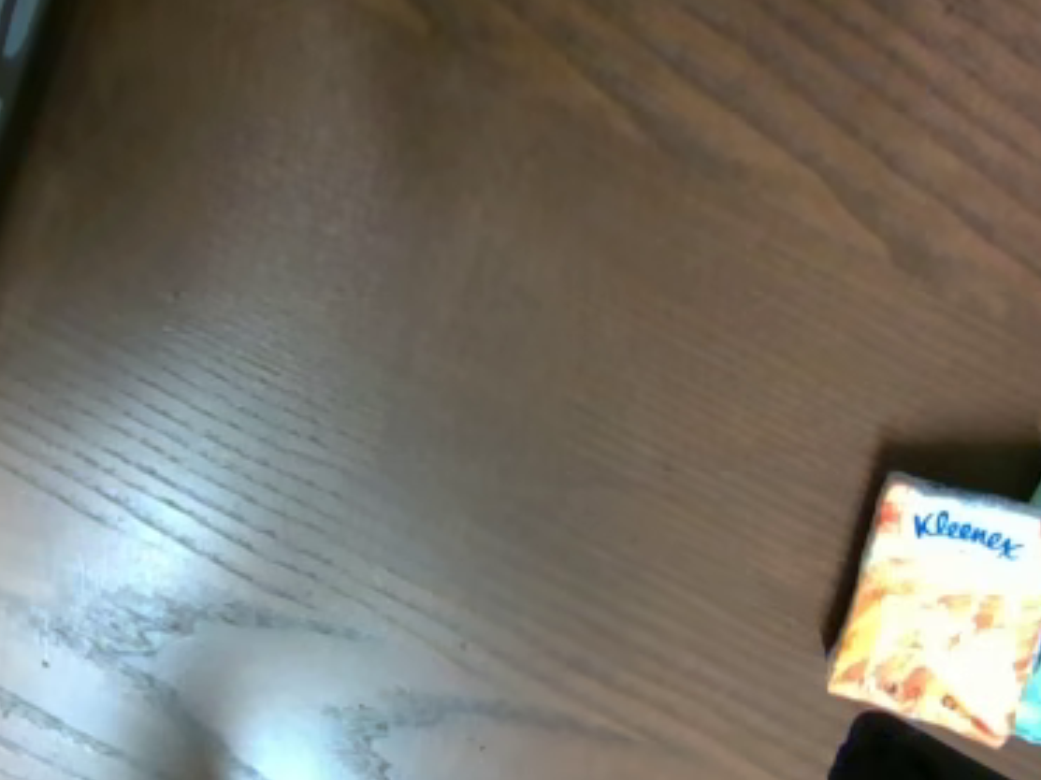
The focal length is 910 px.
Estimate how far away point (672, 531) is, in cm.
30.7
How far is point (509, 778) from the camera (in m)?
0.327
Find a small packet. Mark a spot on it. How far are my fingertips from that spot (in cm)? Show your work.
Where the fingertips would meet: pixel (384, 762), depth: about 9.5 cm
Small packet: pixel (969, 554), depth: about 28.1 cm
Ahead = object depth - fingertip depth = 28.1 - 9.5 = 18.6 cm
Right of the fingertips: about 18.0 cm
Down from the fingertips: about 0.2 cm
Total distance = sqrt(ahead^2 + right^2 + down^2) = sqrt(18.6^2 + 18.0^2 + 0.2^2) = 25.9 cm
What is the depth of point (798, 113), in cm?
27.8
